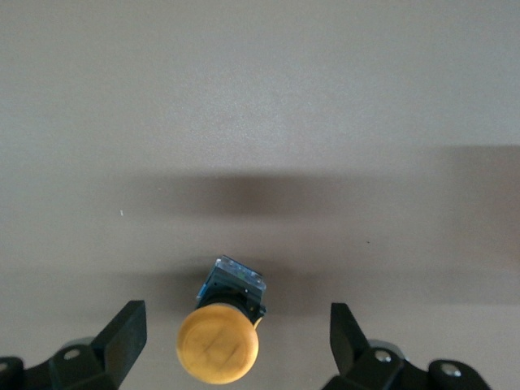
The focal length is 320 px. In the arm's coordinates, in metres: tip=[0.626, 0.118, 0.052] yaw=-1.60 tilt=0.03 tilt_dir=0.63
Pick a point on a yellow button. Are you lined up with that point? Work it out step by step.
Yellow button: at (221, 335)
Spot straight below the gripper: (241, 310)
Gap right in the image ≈ -0.007 m
Gap up in the image ≈ 0.000 m
Image right, in the arm's axes = (cos(yaw), sin(yaw)) = (cos(-1.60), sin(-1.60)) = (-0.029, -1.000)
Image up, in the arm's axes = (-sin(yaw), cos(yaw)) = (1.000, -0.029)
Move = gap right × image right + gap up × image up = -0.007 × (-0.029, -1.000) + 0.000 × (1.000, -0.029) = (0.000, 0.007) m
Target = tip + move = (0.626, 0.118) + (0.000, 0.007) = (0.626, 0.125) m
Length of the move = √(0.000² + 0.007²) = 0.007 m
Lined up (within 0.02 m)? 0.007 < 0.02, so yes
